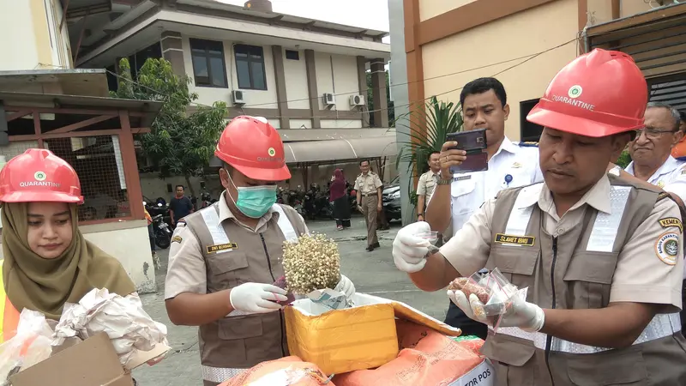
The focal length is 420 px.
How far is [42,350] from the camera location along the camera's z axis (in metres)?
1.23

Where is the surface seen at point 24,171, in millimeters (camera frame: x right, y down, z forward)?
(-1205, -79, 1594)

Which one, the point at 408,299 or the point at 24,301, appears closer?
the point at 24,301

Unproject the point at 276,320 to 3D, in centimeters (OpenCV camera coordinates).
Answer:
(-30, 57, 188)

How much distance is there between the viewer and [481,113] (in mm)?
2307

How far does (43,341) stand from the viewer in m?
1.24

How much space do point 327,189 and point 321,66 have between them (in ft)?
19.1

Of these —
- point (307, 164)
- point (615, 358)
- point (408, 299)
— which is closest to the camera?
point (615, 358)

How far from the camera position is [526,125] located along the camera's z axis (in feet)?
24.0

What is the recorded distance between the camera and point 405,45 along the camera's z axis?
29.0 ft

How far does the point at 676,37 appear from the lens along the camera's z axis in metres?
5.73

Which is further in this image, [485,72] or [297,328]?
[485,72]

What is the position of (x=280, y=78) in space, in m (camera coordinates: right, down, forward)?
(-2.62, -4.82, 17.73)

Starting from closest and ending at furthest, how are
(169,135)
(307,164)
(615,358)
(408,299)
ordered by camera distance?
1. (615,358)
2. (408,299)
3. (169,135)
4. (307,164)

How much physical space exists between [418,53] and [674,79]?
439 centimetres

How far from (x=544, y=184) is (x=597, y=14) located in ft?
21.3

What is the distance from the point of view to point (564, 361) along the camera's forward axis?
1.20 metres

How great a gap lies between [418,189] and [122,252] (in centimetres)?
472

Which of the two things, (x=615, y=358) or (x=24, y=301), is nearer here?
(x=615, y=358)

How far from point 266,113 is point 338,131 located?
3523mm

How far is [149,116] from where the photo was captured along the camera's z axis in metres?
7.17

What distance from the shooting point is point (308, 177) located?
1845 cm

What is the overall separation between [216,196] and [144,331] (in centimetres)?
1495
